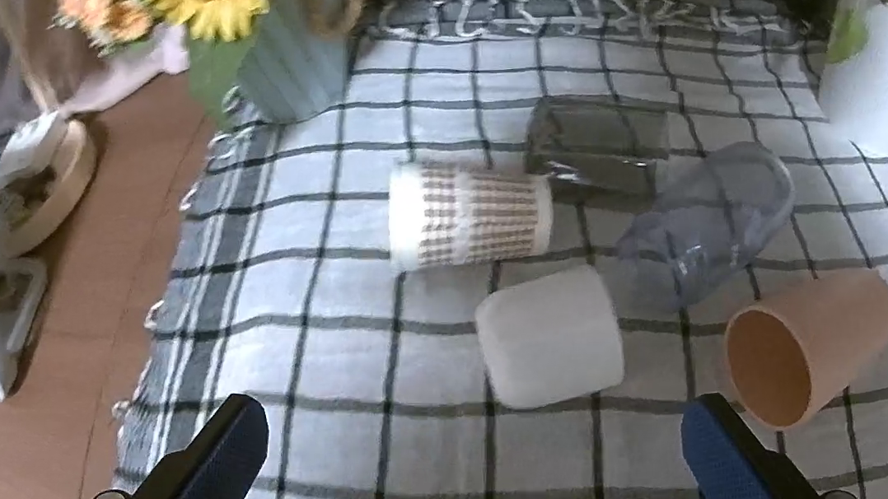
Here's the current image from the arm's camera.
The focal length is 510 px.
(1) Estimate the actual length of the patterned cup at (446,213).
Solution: approximately 3.8 in
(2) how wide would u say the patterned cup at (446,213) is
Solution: approximately 2.2 in
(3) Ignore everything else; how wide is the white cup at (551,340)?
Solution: approximately 2.6 in
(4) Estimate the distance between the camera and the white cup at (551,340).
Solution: approximately 9.5 in
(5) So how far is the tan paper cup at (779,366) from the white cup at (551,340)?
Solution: approximately 6.2 in
